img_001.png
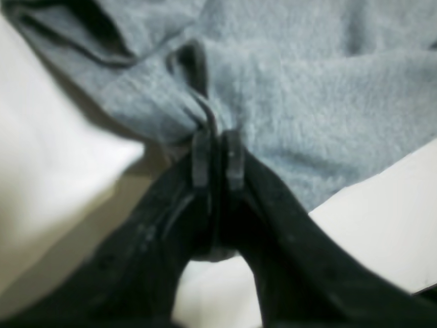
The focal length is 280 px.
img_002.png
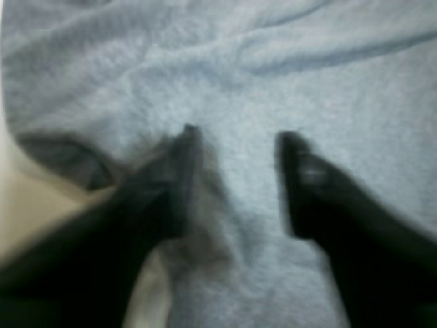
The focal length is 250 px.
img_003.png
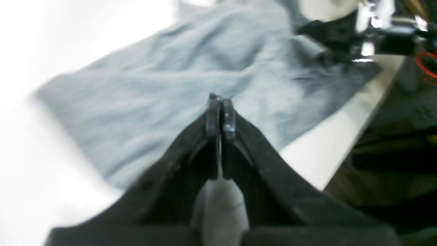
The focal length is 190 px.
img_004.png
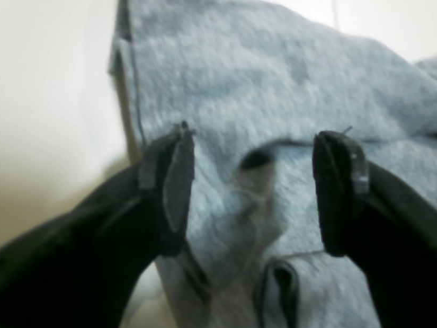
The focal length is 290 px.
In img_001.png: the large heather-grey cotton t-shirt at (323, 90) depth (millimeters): 165
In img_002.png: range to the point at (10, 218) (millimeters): 162
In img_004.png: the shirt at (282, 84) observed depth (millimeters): 135
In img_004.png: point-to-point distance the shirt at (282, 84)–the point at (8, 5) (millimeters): 129
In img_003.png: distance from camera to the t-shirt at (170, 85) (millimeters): 199
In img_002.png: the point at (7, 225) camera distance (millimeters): 162
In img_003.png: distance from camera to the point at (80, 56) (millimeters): 179
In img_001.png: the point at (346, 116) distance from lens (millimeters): 176
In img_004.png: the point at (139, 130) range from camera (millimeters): 129
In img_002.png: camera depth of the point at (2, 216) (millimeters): 161
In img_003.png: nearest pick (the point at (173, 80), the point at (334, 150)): point at (173, 80)
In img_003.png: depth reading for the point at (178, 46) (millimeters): 216
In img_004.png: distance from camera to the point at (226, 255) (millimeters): 131
